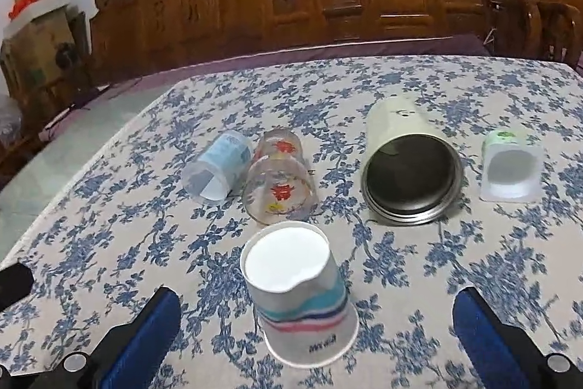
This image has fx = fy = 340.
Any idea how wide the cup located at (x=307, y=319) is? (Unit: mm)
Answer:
It measures about 53 millimeters.
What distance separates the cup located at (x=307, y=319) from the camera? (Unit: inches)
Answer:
7.3 inches or so.
